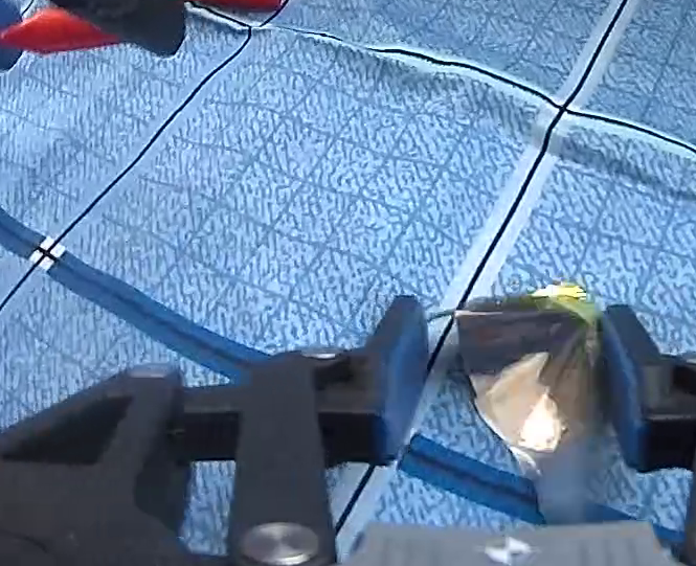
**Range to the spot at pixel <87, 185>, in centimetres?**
22.1 centimetres or so.

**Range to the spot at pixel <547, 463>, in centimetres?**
14.3 centimetres or so.

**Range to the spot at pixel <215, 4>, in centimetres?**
25.9 centimetres or so.

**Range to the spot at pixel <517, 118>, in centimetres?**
20.7 centimetres or so.

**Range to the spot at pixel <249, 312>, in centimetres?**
18.7 centimetres or so.

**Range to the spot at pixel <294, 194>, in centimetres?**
20.5 centimetres or so.

